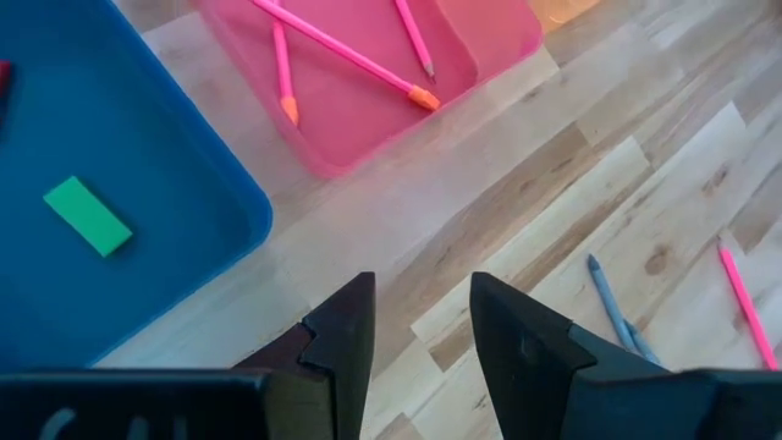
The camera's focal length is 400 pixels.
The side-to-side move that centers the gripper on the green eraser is 0.192 m left.
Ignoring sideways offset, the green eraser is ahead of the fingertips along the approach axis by 0.121 m.
